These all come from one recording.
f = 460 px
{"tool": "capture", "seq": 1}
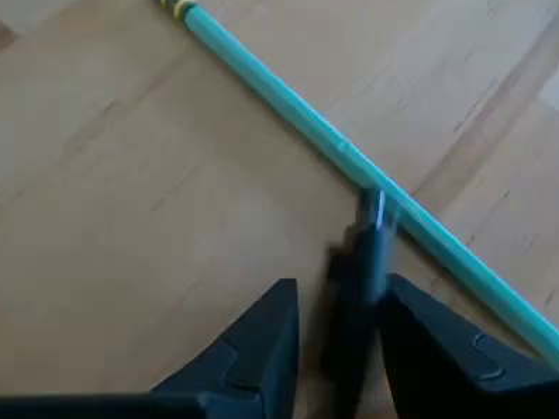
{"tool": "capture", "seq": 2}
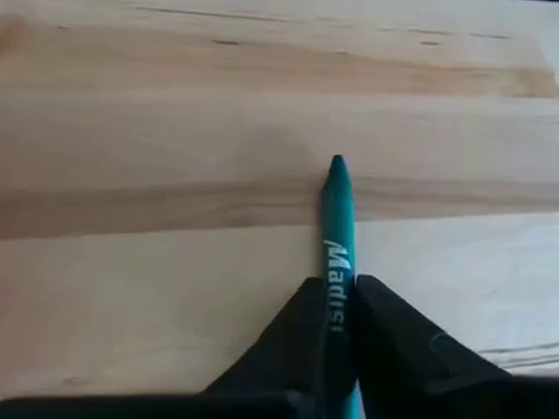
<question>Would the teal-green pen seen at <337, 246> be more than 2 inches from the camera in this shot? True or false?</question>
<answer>true</answer>
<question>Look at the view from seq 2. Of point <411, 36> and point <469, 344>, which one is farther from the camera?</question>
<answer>Point <411, 36> is farther.</answer>
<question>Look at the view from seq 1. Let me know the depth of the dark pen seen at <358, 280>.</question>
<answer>About 4.1 inches from the camera.</answer>
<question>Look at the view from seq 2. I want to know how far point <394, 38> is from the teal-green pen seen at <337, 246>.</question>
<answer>Best guess: 2.7 inches.</answer>
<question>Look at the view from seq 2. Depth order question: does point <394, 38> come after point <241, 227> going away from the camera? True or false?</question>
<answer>true</answer>
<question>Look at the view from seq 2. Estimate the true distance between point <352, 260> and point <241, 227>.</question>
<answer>It's about 1.0 inches.</answer>
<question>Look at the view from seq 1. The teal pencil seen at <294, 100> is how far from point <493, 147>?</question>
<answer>My estimate is 2.2 inches.</answer>
